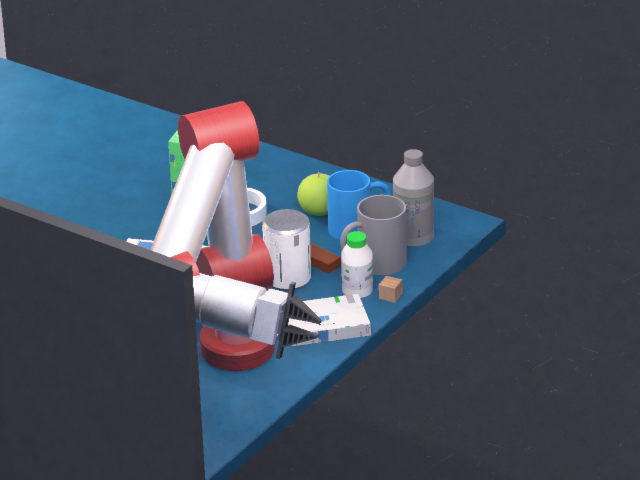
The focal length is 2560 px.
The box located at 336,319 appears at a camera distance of 3.94 meters.
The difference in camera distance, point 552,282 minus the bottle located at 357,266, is 1.69 meters.
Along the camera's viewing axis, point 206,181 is 3.67 meters out.
